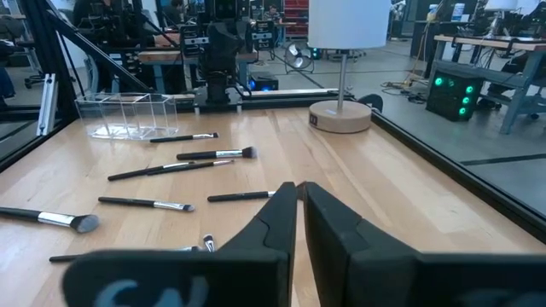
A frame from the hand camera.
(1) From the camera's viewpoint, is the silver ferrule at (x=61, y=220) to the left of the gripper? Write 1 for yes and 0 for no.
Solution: 1
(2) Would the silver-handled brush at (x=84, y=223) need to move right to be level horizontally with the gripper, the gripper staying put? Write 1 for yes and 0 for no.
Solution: 1
